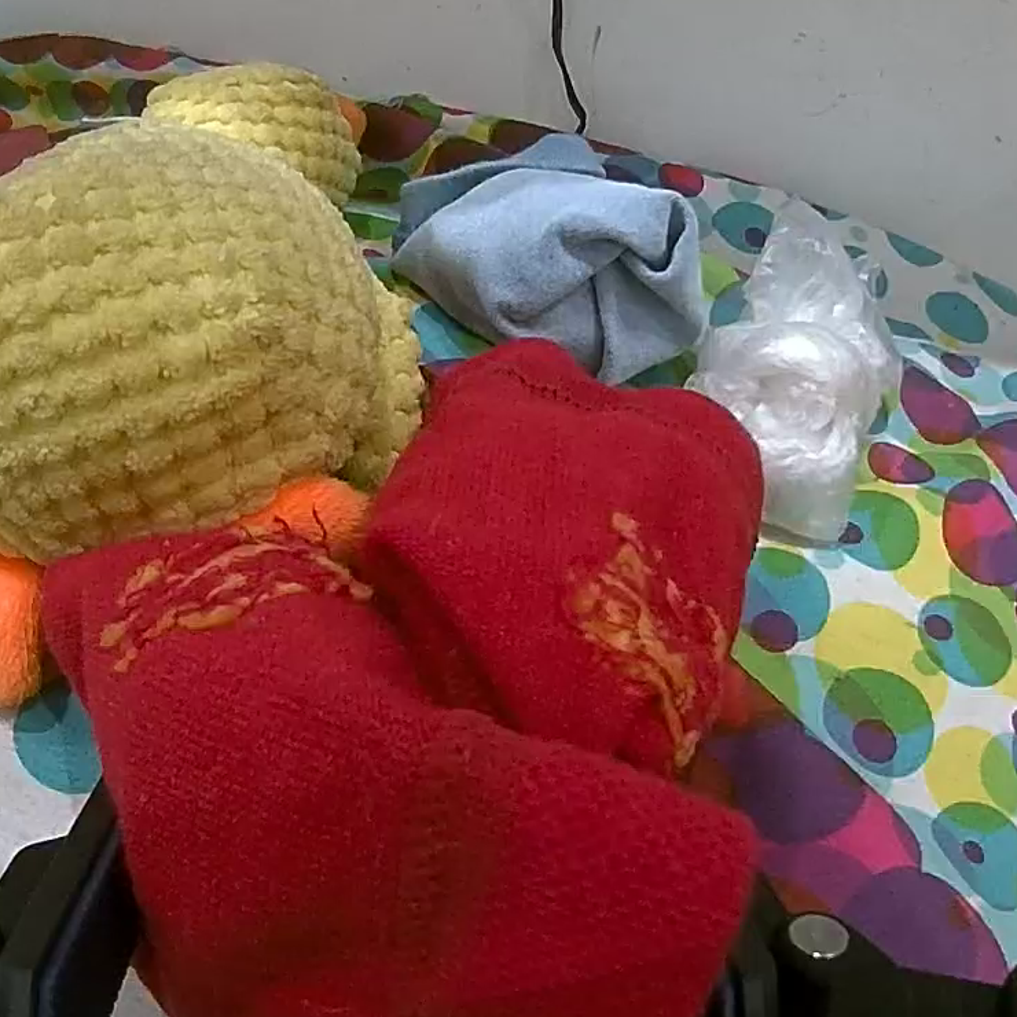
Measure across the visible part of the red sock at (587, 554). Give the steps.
Actual size ≈ 4.9 cm
Edges: (385, 484), (739, 608)
Apparent size = √((739 − 385)² + (608 − 484)²) = 375 px
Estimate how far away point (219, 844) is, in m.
0.075
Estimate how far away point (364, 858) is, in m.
0.070
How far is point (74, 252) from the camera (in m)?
0.107
